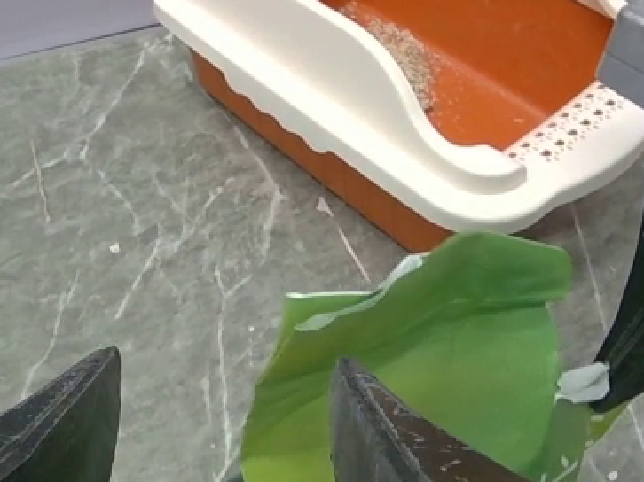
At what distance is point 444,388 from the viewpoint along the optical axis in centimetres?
23.0

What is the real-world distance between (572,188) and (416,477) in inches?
16.81

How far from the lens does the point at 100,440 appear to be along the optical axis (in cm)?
12.4

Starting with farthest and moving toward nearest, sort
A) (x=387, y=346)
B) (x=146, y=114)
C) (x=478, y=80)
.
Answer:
(x=478, y=80), (x=146, y=114), (x=387, y=346)

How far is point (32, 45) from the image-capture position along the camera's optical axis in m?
0.710

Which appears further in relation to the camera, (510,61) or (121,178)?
(510,61)

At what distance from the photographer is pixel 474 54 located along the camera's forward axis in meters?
0.699

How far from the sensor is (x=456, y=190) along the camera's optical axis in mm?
458

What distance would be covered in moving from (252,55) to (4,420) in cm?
46.4

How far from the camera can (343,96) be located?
1.619ft

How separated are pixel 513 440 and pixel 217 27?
1.369 ft

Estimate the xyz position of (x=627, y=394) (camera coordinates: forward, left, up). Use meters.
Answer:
(0.307, -0.130, -0.066)

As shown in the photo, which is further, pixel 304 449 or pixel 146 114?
pixel 146 114

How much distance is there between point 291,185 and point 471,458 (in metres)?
0.526

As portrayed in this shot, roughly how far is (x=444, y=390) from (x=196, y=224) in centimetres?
37.9

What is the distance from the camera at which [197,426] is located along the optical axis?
1.518 ft

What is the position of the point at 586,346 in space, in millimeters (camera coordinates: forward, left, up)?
(527, -193, -79)

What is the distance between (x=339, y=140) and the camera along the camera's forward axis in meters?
0.485

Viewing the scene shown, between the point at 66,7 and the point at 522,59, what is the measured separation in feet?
1.471

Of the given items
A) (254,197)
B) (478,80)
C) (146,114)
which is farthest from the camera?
(478,80)

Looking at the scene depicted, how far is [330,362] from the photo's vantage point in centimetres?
20.9

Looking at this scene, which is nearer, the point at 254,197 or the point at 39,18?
the point at 254,197

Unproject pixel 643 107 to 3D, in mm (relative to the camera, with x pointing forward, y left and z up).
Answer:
(226, -98, 41)
